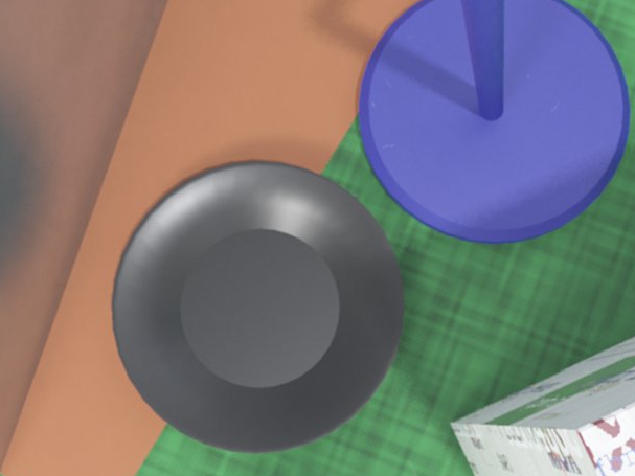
the plate seen at (257, 307)–the surface at (176, 83) distance:
12.7 cm.
the plate seen at (257, 307) depth value:
53.8 cm.
depth of the surface at (60, 352):
54.1 cm.
the surface at (380, 105)–the surface at (60, 352) distance:
20.5 cm.
